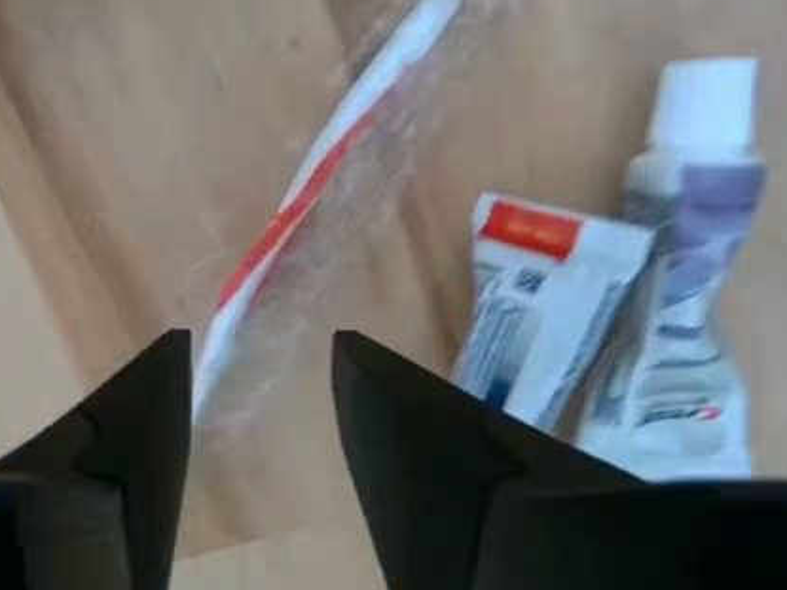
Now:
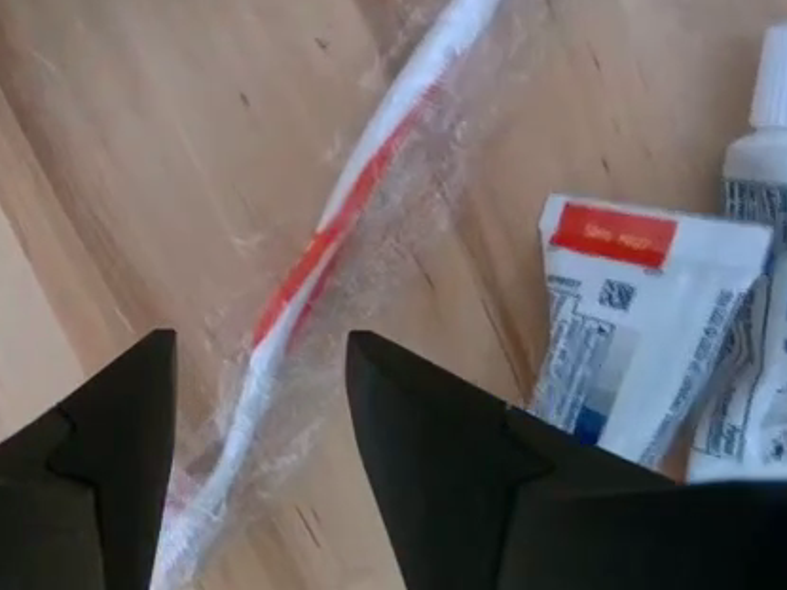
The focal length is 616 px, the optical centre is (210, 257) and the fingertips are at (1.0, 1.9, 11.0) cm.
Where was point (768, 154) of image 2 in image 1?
[660, 169]
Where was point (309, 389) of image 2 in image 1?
[263, 352]
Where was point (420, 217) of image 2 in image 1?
[370, 204]
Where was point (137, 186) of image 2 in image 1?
[116, 160]
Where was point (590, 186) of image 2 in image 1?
[515, 186]
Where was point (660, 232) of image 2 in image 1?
[568, 230]
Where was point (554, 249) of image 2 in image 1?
[482, 239]
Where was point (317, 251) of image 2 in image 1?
[278, 229]
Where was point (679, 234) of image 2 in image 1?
[582, 232]
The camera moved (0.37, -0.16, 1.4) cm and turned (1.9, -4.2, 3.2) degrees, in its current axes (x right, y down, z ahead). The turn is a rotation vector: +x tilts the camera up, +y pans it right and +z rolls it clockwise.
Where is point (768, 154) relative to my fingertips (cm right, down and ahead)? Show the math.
Match in image 1: (660, 169)
Lens distortion: small
Corrected for the turn = (660, 169) rotated by (-1.9, 4.2, -3.2) degrees = (725, 158)
Parallax in x = 725 - 768 = -43 px
Pixels from centre = 725 - 210 = 515 px
Depth = (focal length × move right - pixels from centre × move ahead) / parallax = (616 × 0.37 - 515 × 1.4) / (-43) = (227.92 - 721) / (-43) = -493.08 / (-43) = 11.5 cm
Right of the camera ≈ 10.6 cm
Down from the camera ≈ -1.9 cm
From the fingertips = (right, down, depth) - fingertips = (10.6, -1.9, 11.5) - (1.0, 1.9, 11.0) = (9.6, -3.8, 0.5) cm
Between the fingers? no
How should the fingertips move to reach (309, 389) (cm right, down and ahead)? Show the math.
Match in image 1: (263, 352)
Lens distortion: small
Corrected for the turn = (263, 352) rotated by (-1.9, 4.2, -3.2) degrees = (315, 370)
Parallax in y = 370 - 389 = -19 px
Pixels from centre = 370 - 257 = 113 px
Depth = (focal length × move down - pixels from centre × move ahead) / parallax = (616 × (-0.16) - 113 × 1.4) / (-19) = (-98.56 - 158.2) / (-19) = -256.76 / (-19) = 13.5 cm
Right of the camera = (x - centre x) × depth / focal length = (309 - 210) × 13.5 / 616 = 2.2 cm
Down from the camera = (y - centre y) × depth / focal length = (389 - 257) × 13.5 / 616 = 2.9 cm
From the fingertips = (right, down, depth) - fingertips = (2.2, 2.9, 13.5) - (1.0, 1.9, 11.0) = (1.2, 1.0, 2.5) cm
Between the fingers? no
